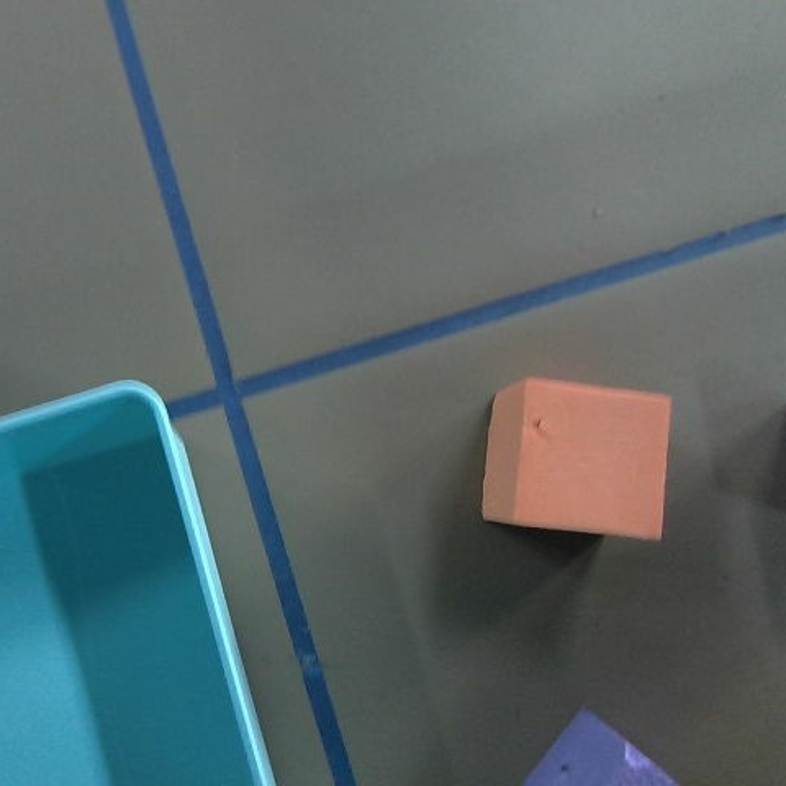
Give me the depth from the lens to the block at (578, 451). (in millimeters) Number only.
330

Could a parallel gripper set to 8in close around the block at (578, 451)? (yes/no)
yes

